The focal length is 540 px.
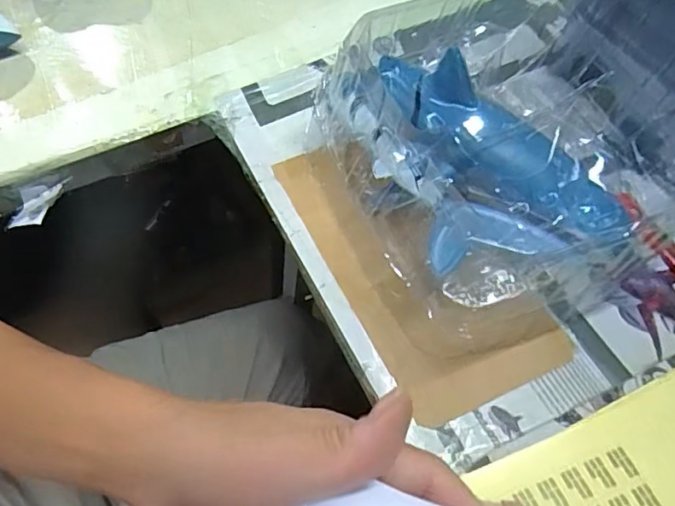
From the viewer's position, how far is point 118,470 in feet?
0.813

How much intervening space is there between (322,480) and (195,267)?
0.791 metres

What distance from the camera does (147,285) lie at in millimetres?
878

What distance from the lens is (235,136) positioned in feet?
1.360

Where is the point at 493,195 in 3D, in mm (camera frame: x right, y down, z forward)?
(86, -35, 332)

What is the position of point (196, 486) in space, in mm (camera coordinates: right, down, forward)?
(-61, 97, 225)

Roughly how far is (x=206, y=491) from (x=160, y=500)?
0.032 metres

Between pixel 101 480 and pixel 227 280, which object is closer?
pixel 101 480

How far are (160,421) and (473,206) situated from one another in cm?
21.0

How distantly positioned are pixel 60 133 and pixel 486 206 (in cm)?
32.1

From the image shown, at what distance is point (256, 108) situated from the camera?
43.0 cm

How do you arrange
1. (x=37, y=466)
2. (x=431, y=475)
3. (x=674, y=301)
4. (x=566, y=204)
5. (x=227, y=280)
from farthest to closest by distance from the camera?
(x=227, y=280)
(x=674, y=301)
(x=566, y=204)
(x=37, y=466)
(x=431, y=475)

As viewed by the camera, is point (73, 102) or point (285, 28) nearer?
point (73, 102)

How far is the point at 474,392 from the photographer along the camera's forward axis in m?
0.348

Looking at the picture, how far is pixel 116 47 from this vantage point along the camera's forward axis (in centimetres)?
45.1

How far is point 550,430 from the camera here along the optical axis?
1.120 ft

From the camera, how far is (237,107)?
1.394 ft

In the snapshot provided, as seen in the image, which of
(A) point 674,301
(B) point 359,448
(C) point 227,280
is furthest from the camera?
(C) point 227,280

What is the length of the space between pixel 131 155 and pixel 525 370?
0.327 metres

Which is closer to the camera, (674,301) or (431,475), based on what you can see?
(431,475)

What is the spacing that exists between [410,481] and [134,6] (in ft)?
1.499

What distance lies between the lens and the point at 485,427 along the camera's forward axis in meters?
0.339

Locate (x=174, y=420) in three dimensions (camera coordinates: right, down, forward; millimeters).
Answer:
(-75, 75, 238)
